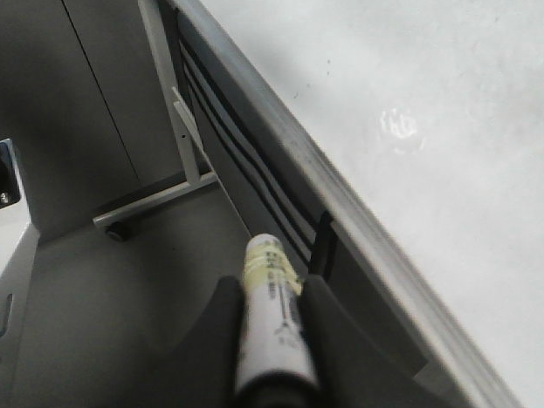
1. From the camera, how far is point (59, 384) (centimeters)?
107.4
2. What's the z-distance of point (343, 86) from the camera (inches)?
10.8
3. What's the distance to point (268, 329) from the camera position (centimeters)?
8.4
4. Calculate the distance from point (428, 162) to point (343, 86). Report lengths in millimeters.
78
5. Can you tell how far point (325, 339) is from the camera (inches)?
3.2
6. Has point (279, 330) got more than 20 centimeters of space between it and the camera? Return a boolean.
false
